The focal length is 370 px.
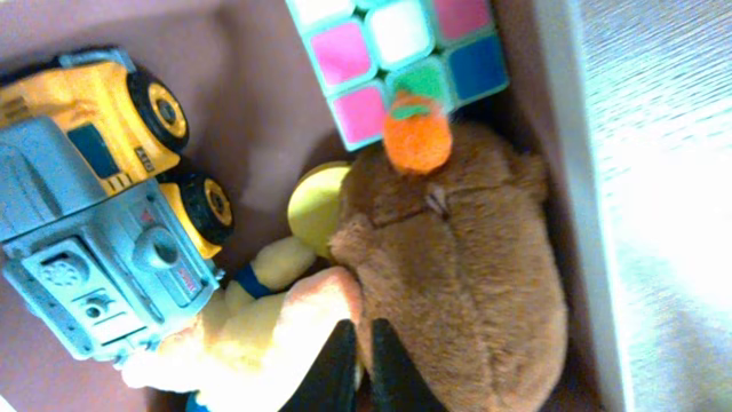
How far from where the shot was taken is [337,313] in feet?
0.399

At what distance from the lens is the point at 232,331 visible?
0.492ft

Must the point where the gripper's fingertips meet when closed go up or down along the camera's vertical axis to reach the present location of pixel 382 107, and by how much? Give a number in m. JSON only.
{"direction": "up", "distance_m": 0.066}

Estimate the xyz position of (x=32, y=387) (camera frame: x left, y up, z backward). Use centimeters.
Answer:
(10.5, -5.7, -11.5)

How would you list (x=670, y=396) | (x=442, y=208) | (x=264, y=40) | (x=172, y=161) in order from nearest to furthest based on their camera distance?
(x=442, y=208), (x=172, y=161), (x=264, y=40), (x=670, y=396)

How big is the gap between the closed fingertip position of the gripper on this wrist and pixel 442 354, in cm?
2.7

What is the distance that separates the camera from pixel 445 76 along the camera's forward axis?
0.117 meters

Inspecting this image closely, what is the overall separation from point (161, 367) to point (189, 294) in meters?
0.037

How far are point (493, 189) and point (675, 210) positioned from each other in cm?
16.7

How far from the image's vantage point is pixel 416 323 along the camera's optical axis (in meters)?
0.109

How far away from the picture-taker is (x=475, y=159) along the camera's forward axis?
0.363 feet

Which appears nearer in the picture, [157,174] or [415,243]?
[415,243]

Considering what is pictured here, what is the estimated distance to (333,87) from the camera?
117 millimetres

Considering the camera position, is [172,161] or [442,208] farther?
[172,161]

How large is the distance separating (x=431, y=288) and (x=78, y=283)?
10.7cm

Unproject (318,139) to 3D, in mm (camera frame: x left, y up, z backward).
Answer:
(23, 33, -179)

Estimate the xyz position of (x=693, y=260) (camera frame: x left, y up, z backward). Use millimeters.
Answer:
(-194, -32, -218)

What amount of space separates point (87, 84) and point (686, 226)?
0.956 feet

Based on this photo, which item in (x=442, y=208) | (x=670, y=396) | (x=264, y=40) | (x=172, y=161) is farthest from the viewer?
(x=670, y=396)

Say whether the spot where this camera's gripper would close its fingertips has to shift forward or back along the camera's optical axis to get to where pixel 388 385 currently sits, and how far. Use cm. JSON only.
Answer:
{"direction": "back", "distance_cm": 3.2}

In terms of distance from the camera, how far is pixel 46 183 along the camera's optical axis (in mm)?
108

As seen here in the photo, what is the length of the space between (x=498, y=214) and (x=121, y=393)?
155 millimetres

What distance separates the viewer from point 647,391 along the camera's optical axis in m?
0.253

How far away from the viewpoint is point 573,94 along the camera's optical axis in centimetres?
10.2

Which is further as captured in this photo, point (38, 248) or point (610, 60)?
point (610, 60)

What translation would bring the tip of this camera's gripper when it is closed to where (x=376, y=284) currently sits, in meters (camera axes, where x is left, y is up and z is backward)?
(-0.004, 0.010, -0.020)

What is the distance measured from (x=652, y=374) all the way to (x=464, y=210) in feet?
0.794
